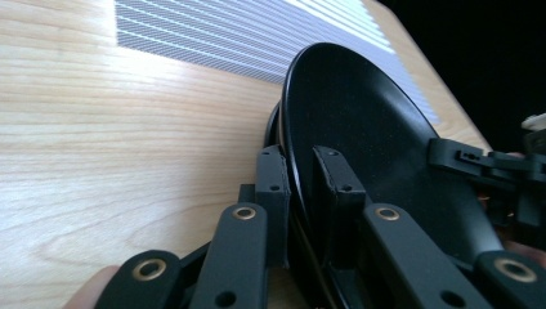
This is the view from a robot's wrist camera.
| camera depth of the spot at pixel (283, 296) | 0.141 metres |
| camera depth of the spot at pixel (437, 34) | 1.183 metres |
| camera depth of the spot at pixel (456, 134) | 0.460 metres |
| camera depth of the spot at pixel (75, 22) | 0.154 metres |
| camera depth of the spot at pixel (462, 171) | 0.215 metres |
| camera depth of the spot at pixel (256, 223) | 0.067 metres |
